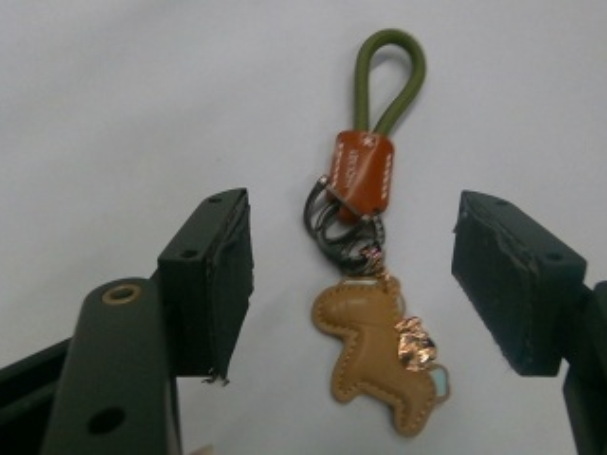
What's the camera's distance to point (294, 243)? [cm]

Approximately 16.4 cm.

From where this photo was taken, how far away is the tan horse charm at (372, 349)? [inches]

Approximately 5.7 in.

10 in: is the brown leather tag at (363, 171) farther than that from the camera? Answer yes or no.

No.

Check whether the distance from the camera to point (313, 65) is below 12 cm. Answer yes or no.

No.

